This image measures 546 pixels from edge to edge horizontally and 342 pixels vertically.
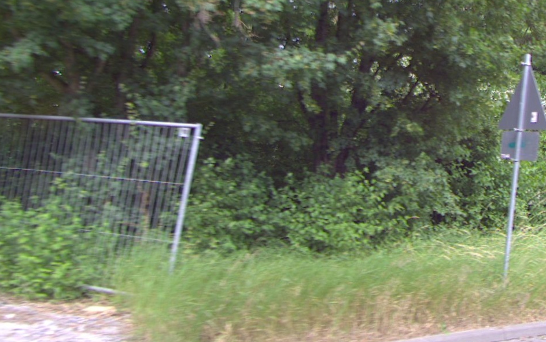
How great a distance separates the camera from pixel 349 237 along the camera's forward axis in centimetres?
754

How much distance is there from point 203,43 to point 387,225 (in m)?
3.83

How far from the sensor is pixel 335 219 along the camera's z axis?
7646 millimetres

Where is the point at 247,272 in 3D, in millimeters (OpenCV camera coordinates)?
(-243, 988, 5853)

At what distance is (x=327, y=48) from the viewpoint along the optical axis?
641cm

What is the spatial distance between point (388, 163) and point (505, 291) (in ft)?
8.63

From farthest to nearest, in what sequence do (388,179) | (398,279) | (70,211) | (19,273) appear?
1. (388,179)
2. (70,211)
3. (19,273)
4. (398,279)

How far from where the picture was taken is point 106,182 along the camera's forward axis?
23.9 feet

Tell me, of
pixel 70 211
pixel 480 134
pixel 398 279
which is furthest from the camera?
pixel 480 134

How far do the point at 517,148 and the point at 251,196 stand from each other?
3753 millimetres

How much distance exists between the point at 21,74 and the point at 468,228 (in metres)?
6.91

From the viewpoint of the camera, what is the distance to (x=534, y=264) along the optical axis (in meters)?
7.04

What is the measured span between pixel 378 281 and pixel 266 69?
2.46 m

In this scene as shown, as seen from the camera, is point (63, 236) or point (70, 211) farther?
point (70, 211)

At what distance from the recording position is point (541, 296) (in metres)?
6.35

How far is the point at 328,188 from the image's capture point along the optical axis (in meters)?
7.92

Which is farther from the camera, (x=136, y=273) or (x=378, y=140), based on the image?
(x=378, y=140)

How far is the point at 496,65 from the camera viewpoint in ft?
25.4

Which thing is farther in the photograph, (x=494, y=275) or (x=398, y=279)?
(x=494, y=275)

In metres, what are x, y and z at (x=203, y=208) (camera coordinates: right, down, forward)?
(-0.87, 0.47, 7.56)

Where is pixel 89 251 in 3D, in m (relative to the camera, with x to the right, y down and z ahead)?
(-2.04, 0.88, 6.72)

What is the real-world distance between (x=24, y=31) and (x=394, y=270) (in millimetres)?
5117

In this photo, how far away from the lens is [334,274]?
214 inches
